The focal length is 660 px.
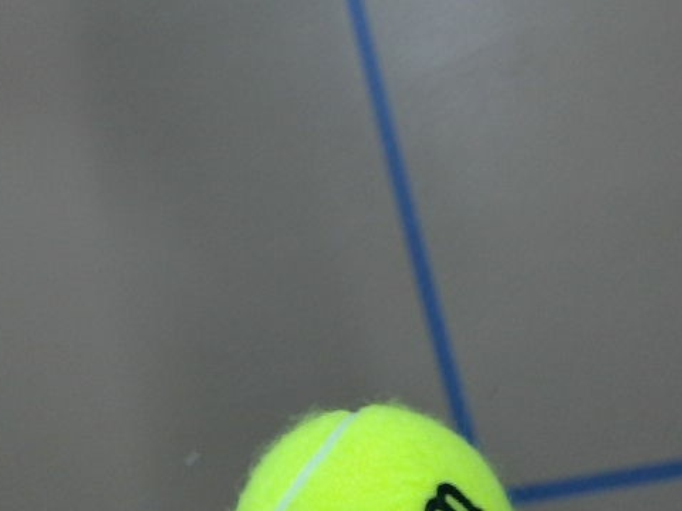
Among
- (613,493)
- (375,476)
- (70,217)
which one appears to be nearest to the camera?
(375,476)

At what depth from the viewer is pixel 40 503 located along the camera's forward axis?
1.193ft

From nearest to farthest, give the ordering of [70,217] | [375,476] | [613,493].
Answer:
[375,476], [613,493], [70,217]

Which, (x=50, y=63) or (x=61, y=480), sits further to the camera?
(x=50, y=63)

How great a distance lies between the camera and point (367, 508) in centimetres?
13.7

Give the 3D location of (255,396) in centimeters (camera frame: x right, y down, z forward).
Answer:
(-4.7, 7.7, 36.2)

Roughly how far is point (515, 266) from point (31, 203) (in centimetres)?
28.3

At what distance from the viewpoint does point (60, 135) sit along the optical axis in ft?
1.276

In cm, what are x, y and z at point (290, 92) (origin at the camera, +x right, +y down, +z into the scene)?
(-3.0, -9.6, 38.2)

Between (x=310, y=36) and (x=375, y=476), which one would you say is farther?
(x=310, y=36)

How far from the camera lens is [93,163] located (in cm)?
38.5

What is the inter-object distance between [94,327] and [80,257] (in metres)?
0.042

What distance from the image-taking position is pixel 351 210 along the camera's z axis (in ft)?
1.217

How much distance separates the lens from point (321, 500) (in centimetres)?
13.8

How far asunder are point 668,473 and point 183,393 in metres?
0.256

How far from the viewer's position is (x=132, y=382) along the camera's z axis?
36.8 centimetres

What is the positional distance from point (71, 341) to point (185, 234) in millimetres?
89

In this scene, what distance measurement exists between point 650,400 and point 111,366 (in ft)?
0.952

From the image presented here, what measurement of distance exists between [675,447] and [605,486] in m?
0.041

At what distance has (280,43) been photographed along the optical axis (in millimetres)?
386

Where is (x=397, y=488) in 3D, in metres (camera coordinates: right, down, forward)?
(0.012, 0.048, 0.139)

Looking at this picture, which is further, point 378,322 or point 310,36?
point 310,36

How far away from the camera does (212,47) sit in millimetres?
389
